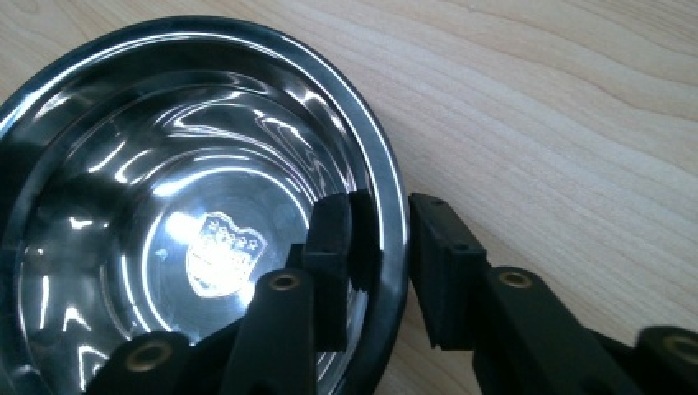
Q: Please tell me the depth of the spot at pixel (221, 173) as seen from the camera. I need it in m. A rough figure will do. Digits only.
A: 0.14
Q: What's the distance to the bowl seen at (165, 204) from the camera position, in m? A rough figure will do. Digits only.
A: 0.14
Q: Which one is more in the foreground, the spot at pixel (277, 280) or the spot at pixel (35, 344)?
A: spot at pixel (277, 280)
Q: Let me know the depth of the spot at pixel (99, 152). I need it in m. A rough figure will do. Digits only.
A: 0.12
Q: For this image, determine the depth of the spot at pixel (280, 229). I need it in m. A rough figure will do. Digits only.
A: 0.13
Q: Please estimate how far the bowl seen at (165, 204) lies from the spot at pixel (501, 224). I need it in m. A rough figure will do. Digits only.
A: 0.13
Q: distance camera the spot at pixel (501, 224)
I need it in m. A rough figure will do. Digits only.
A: 0.13
